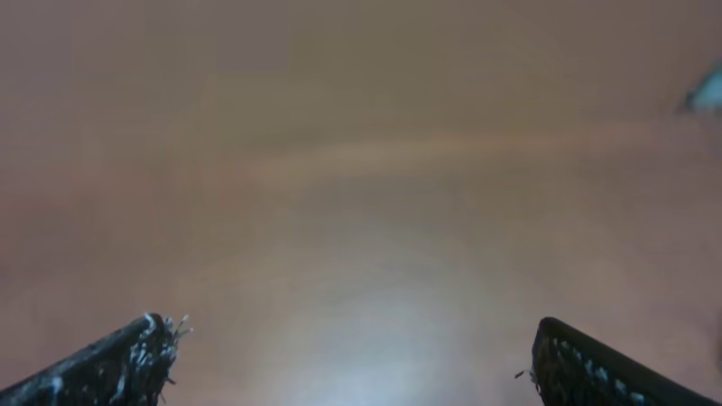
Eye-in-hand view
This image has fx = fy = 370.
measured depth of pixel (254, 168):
61.8 cm
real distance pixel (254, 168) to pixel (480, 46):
40.5 cm
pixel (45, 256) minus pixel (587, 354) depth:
46.4 cm
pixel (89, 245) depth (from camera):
54.7 cm
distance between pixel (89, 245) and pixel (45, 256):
6.2 cm
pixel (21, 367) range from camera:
45.5 cm
